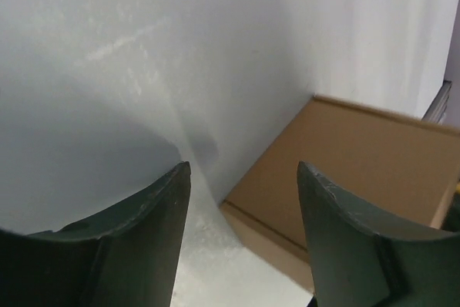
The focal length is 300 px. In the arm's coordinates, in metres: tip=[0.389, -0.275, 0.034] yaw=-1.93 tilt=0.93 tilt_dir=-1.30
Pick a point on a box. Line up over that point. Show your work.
Box: pixel (400, 161)
Going straight down, the gripper lands at: (211, 146)
Offset right in the picture ≈ 0.072 m
Offset up in the picture ≈ -0.010 m
Picture right, in the arm's axes = (cos(yaw), sin(yaw)) = (cos(-1.93), sin(-1.93)) = (-0.352, -0.936)
Picture up, in the arm's axes = (-sin(yaw), cos(yaw)) = (0.936, -0.352)
Move = offset right * picture right + offset up * picture up = 0.072 * (-0.352, -0.936) + (-0.010) * (0.936, -0.352) = (-0.035, -0.064) m
Goal = tip + move = (0.389, -0.275) + (-0.035, -0.064) = (0.354, -0.339) m
Distance to move = sqrt((-0.035)^2 + (-0.064)^2) = 0.073 m
Lined up before the move (within 0.02 m)? 0.073 >= 0.02, so no
